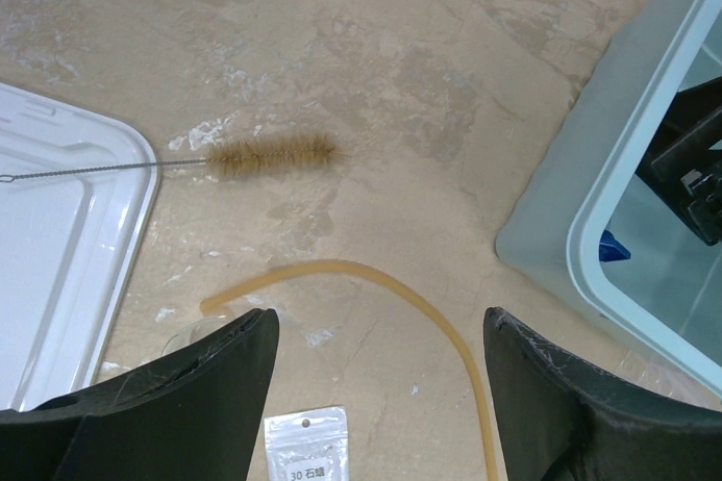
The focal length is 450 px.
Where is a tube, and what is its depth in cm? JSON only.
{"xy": [402, 290], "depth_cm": 35.0}
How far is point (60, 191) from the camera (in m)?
0.275
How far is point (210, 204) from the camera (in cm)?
31.1
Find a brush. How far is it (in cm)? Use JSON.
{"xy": [267, 155], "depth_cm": 32.0}
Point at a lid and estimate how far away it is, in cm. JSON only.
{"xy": [38, 249], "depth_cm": 27.2}
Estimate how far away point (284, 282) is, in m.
0.326
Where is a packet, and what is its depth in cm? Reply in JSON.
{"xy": [306, 459], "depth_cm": 32.7}
